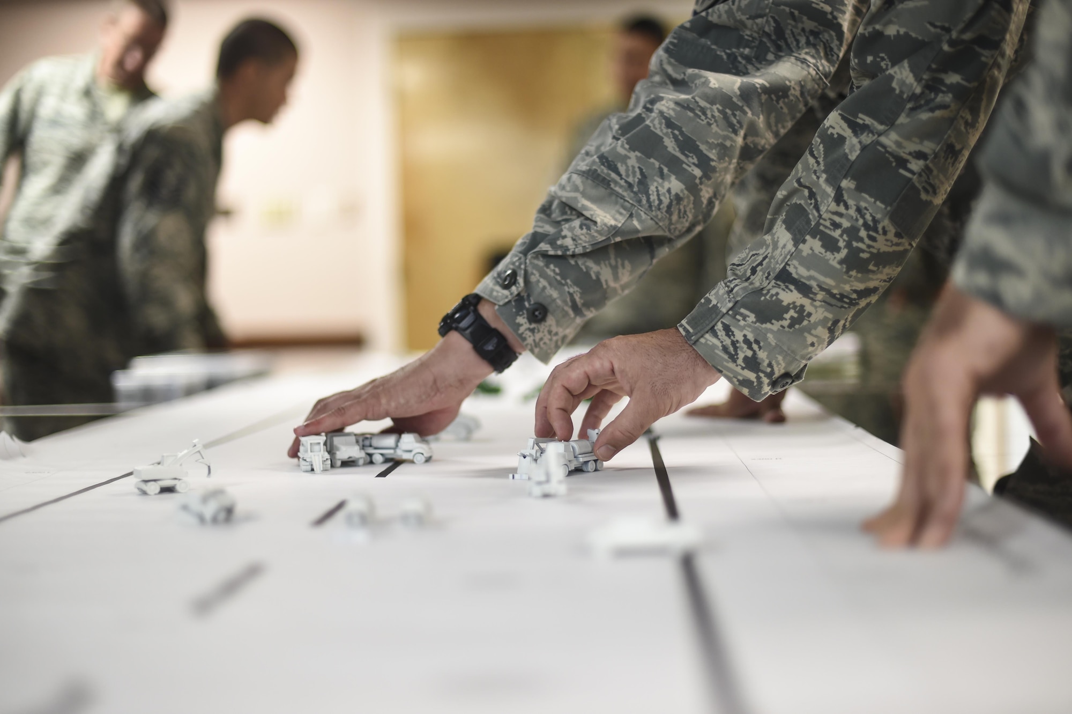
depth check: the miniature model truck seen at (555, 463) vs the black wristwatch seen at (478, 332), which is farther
black wristwatch
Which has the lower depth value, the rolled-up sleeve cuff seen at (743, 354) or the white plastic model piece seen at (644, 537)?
white plastic model piece
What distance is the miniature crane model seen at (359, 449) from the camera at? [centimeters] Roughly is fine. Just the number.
127
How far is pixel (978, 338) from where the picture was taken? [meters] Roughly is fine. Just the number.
0.91
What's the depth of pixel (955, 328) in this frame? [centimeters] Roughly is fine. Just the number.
92
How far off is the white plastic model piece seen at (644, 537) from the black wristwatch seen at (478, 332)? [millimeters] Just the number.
461
